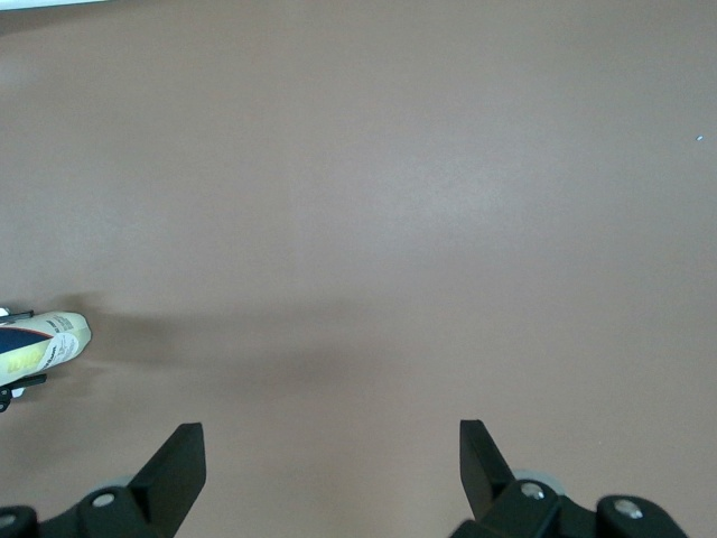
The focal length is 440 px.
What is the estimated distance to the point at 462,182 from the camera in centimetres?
61.7

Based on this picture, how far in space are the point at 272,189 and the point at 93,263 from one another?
29.4cm

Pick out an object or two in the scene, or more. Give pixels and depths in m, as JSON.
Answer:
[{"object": "can", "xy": [46, 345], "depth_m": 0.542}]

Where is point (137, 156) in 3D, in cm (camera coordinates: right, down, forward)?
(-32.8, -16.8, 63.0)

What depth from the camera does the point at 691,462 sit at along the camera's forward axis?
0.64 meters

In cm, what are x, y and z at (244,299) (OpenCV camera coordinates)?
(-17.2, 4.3, 64.1)

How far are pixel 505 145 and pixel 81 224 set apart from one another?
0.63 meters

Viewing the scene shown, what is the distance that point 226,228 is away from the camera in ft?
2.08

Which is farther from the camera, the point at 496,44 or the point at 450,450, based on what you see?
the point at 450,450

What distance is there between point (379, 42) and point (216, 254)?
382mm

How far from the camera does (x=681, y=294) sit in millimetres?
617

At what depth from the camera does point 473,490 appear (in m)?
0.13

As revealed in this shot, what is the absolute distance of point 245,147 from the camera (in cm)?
62.3

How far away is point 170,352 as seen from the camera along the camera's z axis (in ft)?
2.14

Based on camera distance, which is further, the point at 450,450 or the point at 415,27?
the point at 450,450

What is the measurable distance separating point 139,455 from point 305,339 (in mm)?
320

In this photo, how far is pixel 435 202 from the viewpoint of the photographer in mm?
620
